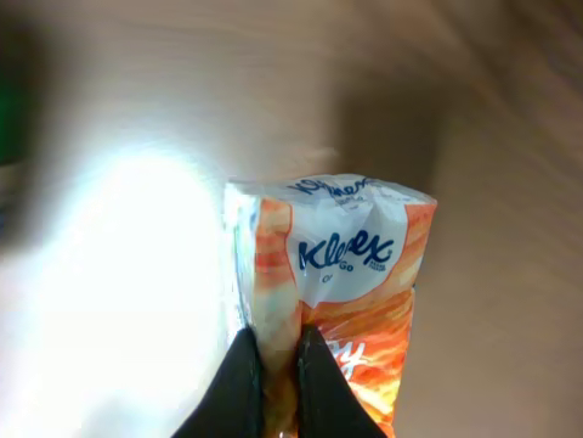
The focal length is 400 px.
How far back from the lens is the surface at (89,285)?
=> Roughly 17.0 centimeters from the viewpoint.
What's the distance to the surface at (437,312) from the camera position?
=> It's about 17.7 centimeters away.
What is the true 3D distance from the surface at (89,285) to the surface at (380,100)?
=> ~14.5 centimeters
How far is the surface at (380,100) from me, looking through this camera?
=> Close to 15.1 centimeters.
